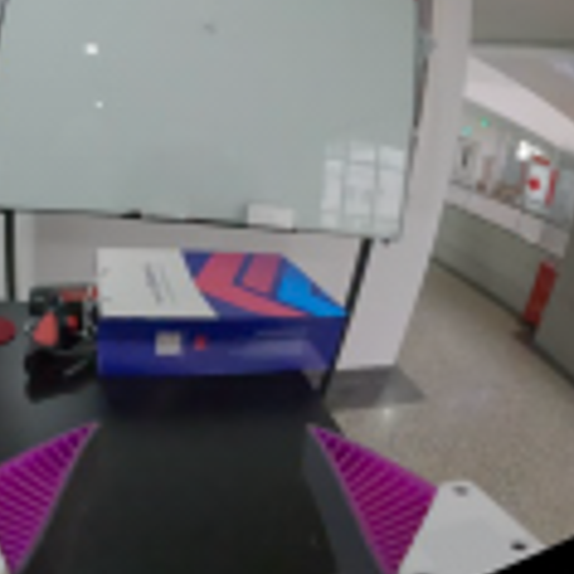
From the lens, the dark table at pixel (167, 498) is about 0.42 m away.
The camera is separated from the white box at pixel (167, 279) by 0.75 m.
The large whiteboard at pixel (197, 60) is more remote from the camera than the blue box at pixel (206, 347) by 0.29 m.
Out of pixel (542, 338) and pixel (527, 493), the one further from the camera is pixel (542, 338).
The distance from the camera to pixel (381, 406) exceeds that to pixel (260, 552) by 1.68 m.
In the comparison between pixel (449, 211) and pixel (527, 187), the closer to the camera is pixel (527, 187).
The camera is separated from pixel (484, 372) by 2.66 m.
